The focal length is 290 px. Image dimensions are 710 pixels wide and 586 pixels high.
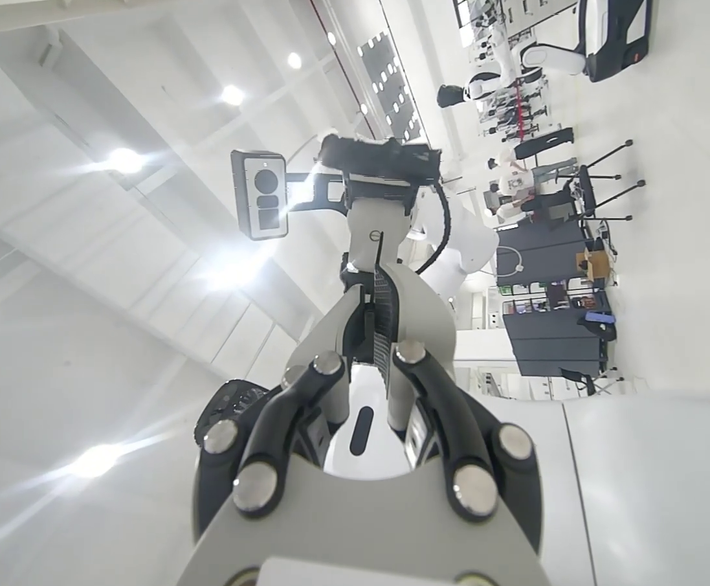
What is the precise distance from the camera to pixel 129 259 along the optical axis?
390.6 cm

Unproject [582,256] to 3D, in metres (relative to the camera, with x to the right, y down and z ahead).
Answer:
(3.276, -0.536, 3.952)

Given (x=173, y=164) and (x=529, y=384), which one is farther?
(x=529, y=384)

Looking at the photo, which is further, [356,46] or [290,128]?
[356,46]

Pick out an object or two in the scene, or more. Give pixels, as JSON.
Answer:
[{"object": "zip tie", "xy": [379, 255]}]

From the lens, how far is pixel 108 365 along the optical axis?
3.677m

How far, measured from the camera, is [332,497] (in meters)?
0.058

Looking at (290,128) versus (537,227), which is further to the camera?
(290,128)

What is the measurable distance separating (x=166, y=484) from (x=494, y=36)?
19.545 feet

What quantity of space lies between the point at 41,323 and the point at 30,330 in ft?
0.333

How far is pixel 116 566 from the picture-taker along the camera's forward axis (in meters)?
3.511

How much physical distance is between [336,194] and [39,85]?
215.42 inches

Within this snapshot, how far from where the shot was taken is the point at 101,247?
371.7cm

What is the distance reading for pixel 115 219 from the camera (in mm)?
3836

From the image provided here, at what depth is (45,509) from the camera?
3169 millimetres

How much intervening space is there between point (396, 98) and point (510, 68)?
18.174ft

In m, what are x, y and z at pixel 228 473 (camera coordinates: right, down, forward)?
(-0.027, 0.039, 0.065)

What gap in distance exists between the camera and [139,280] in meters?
3.964
